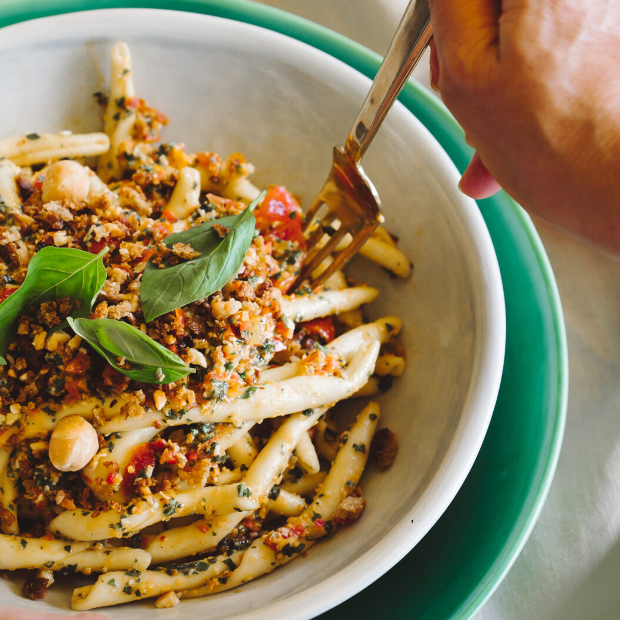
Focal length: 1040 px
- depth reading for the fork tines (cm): 35.4
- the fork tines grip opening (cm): 2.3
